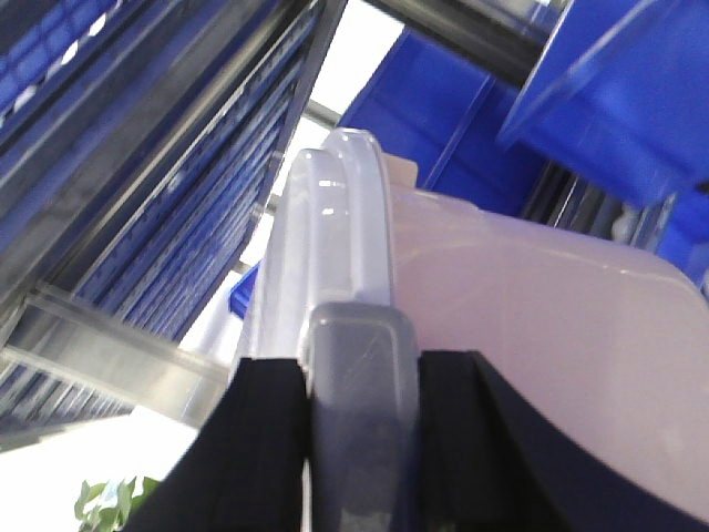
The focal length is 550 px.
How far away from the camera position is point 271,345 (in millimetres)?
139

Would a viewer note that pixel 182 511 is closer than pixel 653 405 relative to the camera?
Yes

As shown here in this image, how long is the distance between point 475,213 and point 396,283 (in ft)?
0.24

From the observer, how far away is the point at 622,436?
14.4cm

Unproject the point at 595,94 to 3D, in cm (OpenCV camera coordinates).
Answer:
(17.9, -11.4, 40.9)

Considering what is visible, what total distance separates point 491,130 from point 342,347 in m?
0.77

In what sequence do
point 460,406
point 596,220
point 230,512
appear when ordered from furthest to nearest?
point 596,220, point 460,406, point 230,512

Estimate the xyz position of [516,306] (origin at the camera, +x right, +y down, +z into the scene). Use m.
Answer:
(0.045, 0.016, 0.152)

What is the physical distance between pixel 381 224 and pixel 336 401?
4.3cm

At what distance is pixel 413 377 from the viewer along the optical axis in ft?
0.31

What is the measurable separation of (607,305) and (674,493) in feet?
0.17

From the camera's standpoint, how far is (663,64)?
362 millimetres

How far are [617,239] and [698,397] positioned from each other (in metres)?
0.55

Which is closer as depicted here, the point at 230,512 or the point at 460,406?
the point at 230,512

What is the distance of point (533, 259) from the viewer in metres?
0.16

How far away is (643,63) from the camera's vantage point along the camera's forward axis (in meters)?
0.37

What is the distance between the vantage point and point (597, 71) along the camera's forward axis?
38.1 centimetres

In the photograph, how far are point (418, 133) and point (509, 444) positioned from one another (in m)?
0.75

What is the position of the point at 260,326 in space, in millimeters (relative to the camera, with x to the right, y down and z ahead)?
(-26, 22, 153)

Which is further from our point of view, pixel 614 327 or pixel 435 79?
pixel 435 79

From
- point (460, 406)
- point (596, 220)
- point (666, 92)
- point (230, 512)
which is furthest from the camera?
point (596, 220)

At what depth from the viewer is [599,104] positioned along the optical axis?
16.41 inches

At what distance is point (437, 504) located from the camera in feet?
0.26
